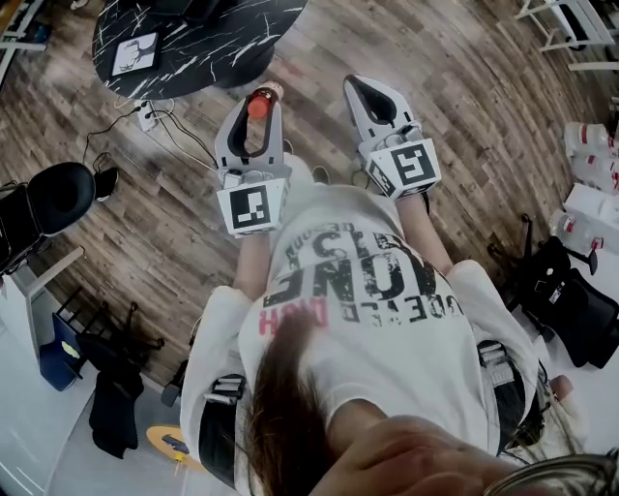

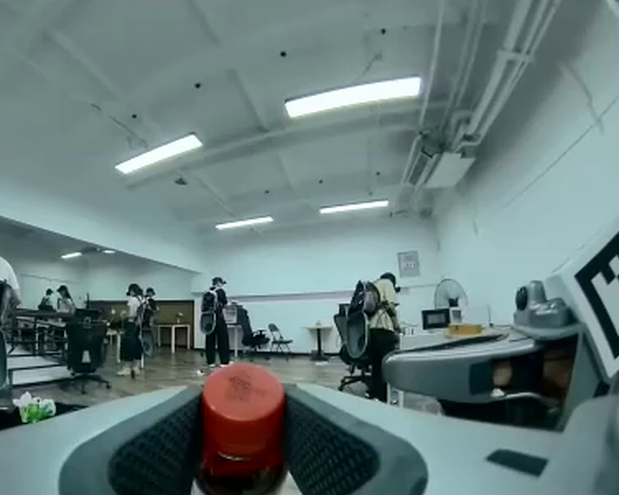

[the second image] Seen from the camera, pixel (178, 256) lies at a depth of 17 ft.
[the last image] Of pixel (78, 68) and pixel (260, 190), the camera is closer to pixel (78, 68).
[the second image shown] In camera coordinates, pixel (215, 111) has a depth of 10 ft.
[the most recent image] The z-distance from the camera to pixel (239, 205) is 17 ft.
